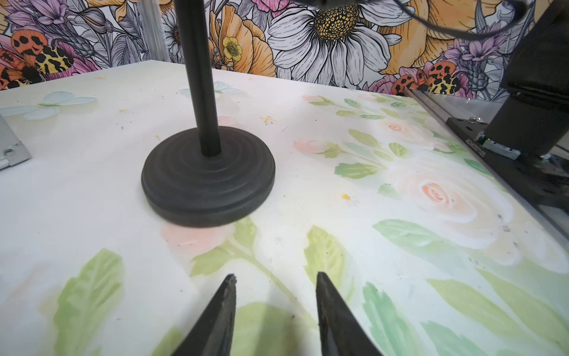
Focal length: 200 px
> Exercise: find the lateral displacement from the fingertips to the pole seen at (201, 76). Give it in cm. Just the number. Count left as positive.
+5.6
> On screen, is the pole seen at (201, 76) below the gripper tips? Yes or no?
No.
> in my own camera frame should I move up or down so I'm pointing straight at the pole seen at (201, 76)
up
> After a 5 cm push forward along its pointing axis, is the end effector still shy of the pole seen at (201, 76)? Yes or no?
Yes.
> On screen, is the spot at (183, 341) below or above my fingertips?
Below.
